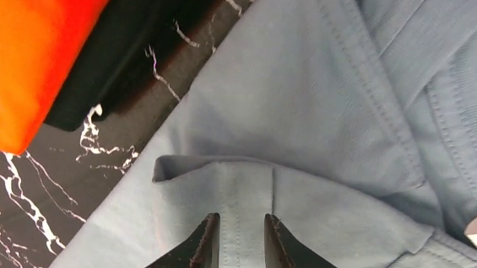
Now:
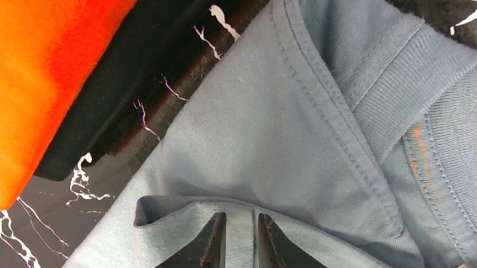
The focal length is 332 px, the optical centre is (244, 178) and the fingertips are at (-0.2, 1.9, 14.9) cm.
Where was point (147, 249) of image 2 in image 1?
[165, 206]
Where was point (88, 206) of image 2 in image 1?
[97, 160]
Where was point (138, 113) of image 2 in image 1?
[149, 62]
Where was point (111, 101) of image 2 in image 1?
[124, 42]
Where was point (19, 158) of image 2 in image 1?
[35, 94]
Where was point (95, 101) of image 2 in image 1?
[110, 39]
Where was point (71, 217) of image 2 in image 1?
[80, 173]
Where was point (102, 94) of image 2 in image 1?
[116, 32]
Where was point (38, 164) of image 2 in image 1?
[52, 104]
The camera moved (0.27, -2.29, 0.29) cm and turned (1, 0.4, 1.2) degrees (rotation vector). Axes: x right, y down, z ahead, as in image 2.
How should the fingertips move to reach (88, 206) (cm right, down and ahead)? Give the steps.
In image 1: (97, 160)
Lens distortion: small
With the camera's turn undone = (97, 160) rotated by (-1, -0.4, -1.2) degrees = (94, 169)
Shift in y = 169 - 206 = -37 px
Pixels from centre = 169 - 178 = -9 px
Depth = (focal length * move down - pixels from centre * move ahead) / shift = (332 * (-2.29) - (-9) * 0.29) / (-37) = (-760.28 - (-2.61)) / (-37) = -757.67 / (-37) = 20.5 cm
Right of the camera ≈ -9.8 cm
Down from the camera ≈ 1.7 cm
From the fingertips = (right, down, depth) - fingertips = (-9.8, 1.7, 20.5) - (-0.2, 1.9, 14.9) = (-9.6, -0.2, 5.6) cm
Between the fingers? no
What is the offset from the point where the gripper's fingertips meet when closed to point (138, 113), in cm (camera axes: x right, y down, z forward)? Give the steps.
In image 1: (149, 62)
Lens distortion: small
With the camera's turn undone = (149, 62) rotated by (-1, -0.4, -1.2) degrees = (145, 70)
Shift in y = 70 - 113 = -43 px
Pixels from centre = 70 - 178 = -108 px
Depth = (focal length * move down - pixels from centre * move ahead) / shift = (332 * (-2.29) - (-108) * 0.29) / (-43) = (-760.28 - (-31.32)) / (-43) = -728.96 / (-43) = 17.0 cm
Right of the camera = (x - centre x) * depth / focal length = (138 - 244) * 17.0 / 332 = -5.4 cm
Down from the camera = (y - centre y) * depth / focal length = (113 - 178) * 17.0 / 332 = -3.3 cm
From the fingertips = (right, down, depth) - fingertips = (-5.4, -3.3, 17.0) - (-0.2, 1.9, 14.9) = (-5.2, -5.2, 2.1) cm
Between the fingers? no
